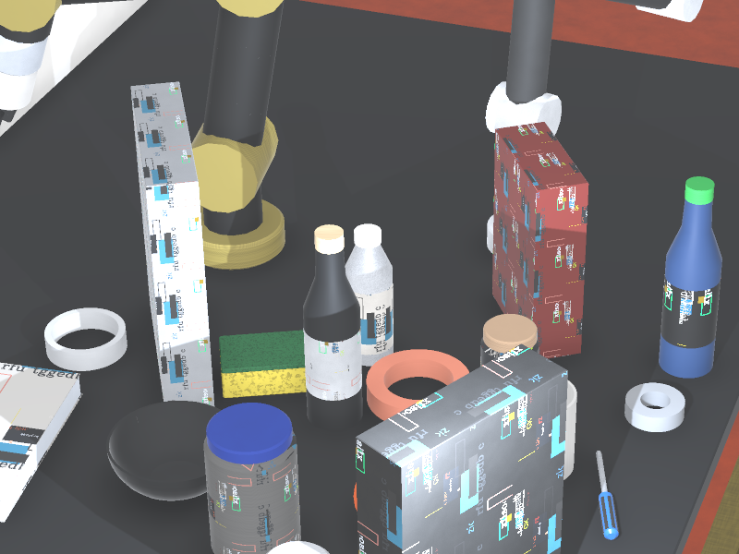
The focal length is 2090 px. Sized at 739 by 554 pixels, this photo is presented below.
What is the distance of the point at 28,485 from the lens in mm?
2164

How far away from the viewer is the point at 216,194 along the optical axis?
8.058 ft

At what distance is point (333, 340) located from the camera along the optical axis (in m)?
2.169

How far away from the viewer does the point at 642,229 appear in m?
2.564

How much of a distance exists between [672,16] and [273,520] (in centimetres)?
90.9

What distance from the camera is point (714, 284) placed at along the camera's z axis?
2245 millimetres

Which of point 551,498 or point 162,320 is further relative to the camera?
point 162,320

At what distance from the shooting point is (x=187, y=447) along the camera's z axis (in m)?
2.197

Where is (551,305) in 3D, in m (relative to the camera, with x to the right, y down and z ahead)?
(0.200, 0.031, 2.298)

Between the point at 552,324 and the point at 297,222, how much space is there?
0.421 metres

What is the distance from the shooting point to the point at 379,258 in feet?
7.450

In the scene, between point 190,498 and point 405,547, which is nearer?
point 405,547

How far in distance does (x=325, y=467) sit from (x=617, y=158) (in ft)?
2.419

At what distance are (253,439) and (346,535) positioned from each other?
0.568 ft

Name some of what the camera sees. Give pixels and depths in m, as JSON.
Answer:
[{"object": "bottle", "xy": [691, 288], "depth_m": 2.238}]

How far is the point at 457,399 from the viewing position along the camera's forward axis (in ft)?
5.974

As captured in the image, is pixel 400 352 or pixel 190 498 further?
pixel 400 352

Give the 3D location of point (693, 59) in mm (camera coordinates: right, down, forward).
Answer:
(738, -496, 4764)
